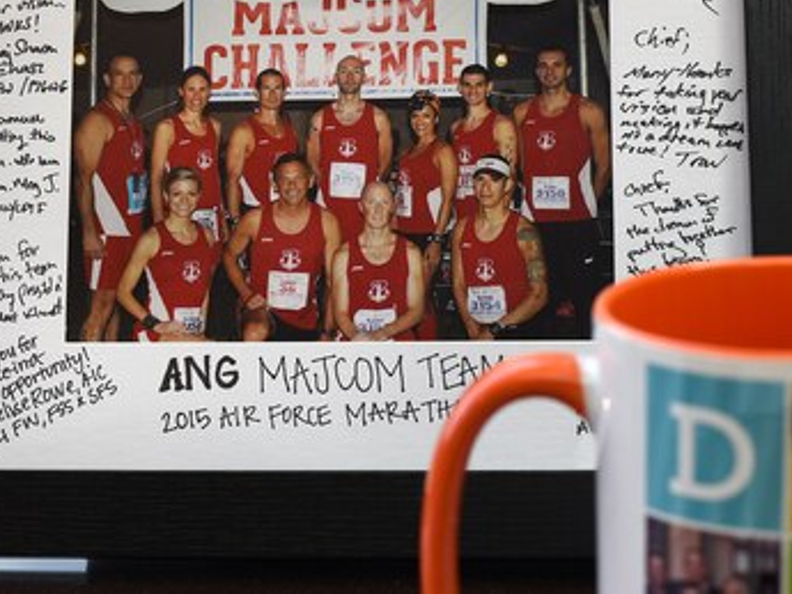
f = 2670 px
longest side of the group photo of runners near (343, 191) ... 17cm
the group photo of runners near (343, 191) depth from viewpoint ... 82cm
